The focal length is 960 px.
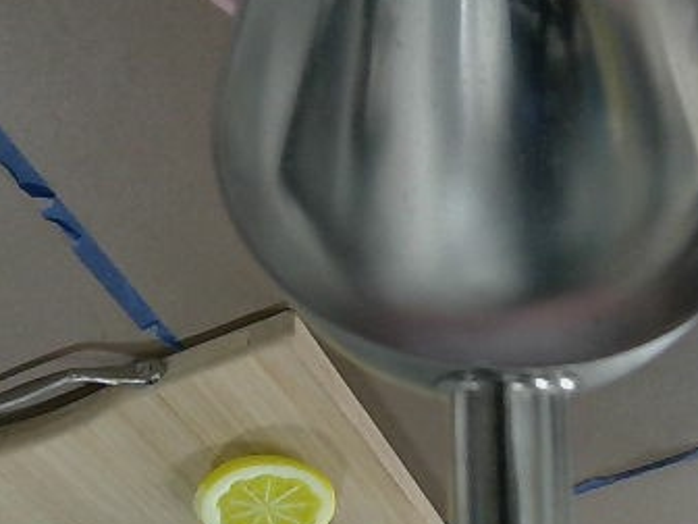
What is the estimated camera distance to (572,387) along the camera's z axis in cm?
10.8

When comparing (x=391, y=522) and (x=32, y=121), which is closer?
(x=32, y=121)

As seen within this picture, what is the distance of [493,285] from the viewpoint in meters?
0.106

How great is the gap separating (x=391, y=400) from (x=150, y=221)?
5.60 inches

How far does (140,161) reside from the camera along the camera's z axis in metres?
0.360

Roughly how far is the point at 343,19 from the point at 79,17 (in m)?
0.227

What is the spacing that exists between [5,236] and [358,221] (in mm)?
298

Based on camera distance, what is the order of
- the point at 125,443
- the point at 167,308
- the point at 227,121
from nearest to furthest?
the point at 227,121, the point at 167,308, the point at 125,443

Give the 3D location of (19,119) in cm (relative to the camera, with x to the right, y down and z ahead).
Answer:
(-11.4, -5.0, 34.8)

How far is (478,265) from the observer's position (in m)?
0.107

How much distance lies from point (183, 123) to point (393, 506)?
0.226m

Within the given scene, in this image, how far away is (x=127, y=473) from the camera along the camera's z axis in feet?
1.470

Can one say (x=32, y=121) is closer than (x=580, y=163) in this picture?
No

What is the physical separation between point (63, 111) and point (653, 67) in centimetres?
27.1

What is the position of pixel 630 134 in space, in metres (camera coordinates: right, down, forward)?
(0.033, -0.015, 0.109)

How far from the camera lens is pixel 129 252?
38.7 cm

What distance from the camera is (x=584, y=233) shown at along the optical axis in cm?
10.7

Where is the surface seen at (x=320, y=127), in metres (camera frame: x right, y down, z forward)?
(-0.003, -0.016, 0.117)

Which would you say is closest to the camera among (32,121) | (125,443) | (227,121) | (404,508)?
(227,121)

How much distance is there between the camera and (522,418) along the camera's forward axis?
0.339ft

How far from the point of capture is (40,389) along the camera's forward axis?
16.41 inches

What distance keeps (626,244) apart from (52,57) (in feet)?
0.882

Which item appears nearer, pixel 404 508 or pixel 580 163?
pixel 580 163
